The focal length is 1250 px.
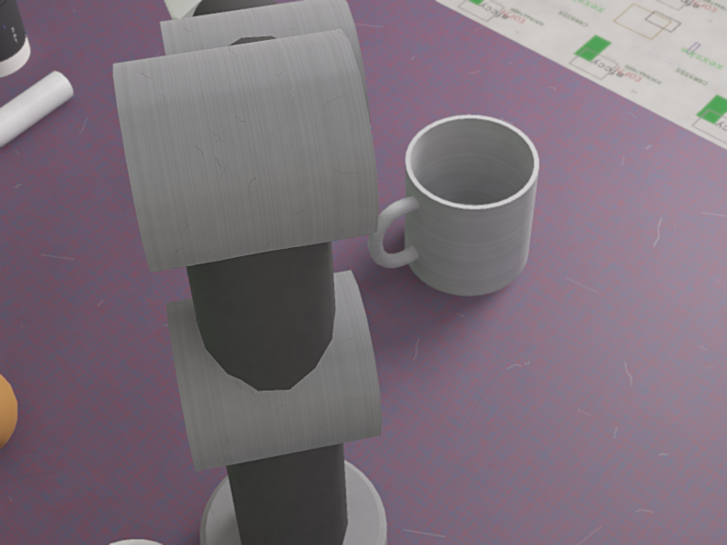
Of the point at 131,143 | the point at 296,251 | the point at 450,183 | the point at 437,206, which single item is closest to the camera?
the point at 131,143

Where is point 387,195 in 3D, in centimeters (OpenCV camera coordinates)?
(1.8, -5.9, 95.6)

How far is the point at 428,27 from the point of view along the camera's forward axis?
108.5 cm

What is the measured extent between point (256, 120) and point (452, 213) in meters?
0.379

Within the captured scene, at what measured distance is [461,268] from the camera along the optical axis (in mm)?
868

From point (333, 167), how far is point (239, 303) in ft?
0.293

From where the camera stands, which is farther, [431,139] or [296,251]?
[431,139]

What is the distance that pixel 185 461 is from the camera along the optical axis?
806 millimetres

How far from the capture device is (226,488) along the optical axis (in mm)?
753

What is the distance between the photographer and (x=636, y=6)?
2503 millimetres

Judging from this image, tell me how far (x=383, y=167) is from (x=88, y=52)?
28.9 centimetres

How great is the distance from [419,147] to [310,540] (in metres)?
0.306

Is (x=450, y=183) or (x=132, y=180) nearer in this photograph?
(x=132, y=180)

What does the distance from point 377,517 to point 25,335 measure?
11.71 inches

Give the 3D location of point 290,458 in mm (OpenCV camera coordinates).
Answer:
(-36, 92, 621)

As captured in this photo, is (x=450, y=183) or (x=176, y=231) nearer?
(x=176, y=231)

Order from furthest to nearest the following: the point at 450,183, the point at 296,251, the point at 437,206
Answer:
the point at 450,183, the point at 437,206, the point at 296,251

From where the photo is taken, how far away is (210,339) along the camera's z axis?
56.4cm

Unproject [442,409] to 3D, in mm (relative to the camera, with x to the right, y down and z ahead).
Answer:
(52, 91, 829)

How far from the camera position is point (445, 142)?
35.11 inches

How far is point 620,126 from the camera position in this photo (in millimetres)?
1000

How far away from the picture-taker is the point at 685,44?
2.426 m

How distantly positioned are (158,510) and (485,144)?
34.2cm
